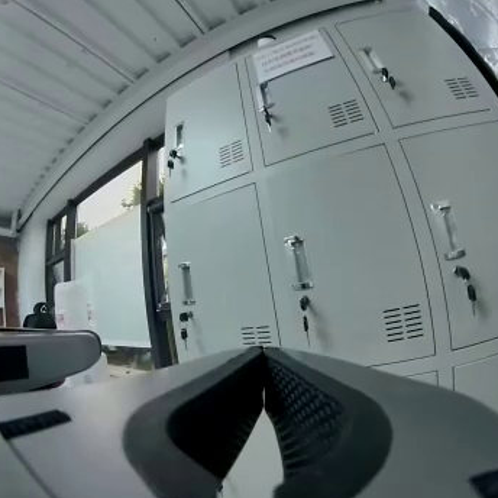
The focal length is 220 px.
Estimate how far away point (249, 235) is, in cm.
48.4
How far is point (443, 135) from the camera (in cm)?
34.8
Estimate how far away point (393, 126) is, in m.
0.392
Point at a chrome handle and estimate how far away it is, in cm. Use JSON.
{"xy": [294, 245], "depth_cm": 44.2}
